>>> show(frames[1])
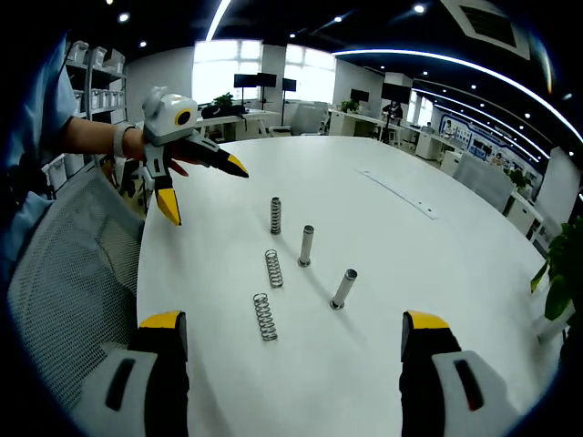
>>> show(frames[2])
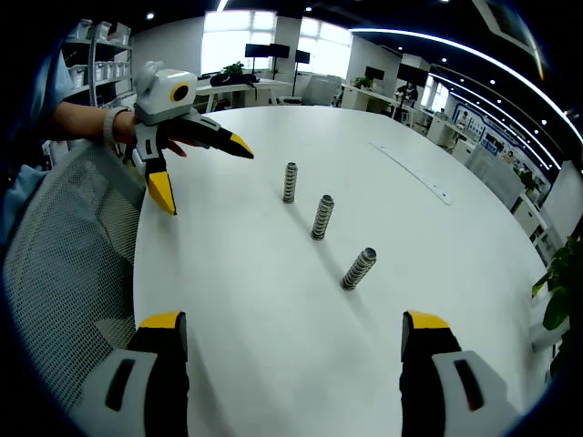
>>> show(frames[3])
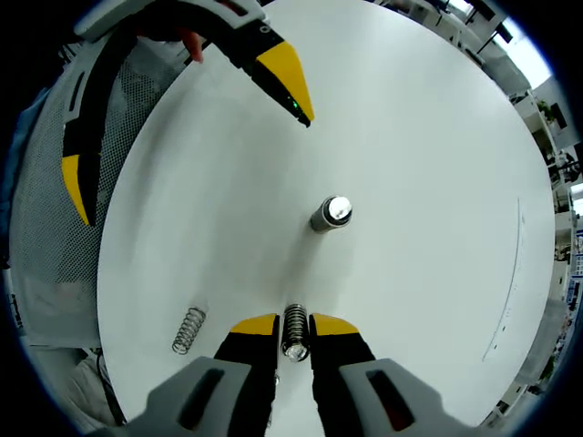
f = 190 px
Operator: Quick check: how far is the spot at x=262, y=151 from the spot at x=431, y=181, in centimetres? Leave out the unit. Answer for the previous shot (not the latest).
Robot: 43.3
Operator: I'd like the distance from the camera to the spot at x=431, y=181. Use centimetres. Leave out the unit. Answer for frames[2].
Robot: 41.0
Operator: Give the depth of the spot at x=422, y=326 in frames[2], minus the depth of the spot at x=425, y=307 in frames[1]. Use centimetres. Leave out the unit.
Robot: -12.4
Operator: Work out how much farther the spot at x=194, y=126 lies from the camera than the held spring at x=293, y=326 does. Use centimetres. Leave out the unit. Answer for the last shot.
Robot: 4.8
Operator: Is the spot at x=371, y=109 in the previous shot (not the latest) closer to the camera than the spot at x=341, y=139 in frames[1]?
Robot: no
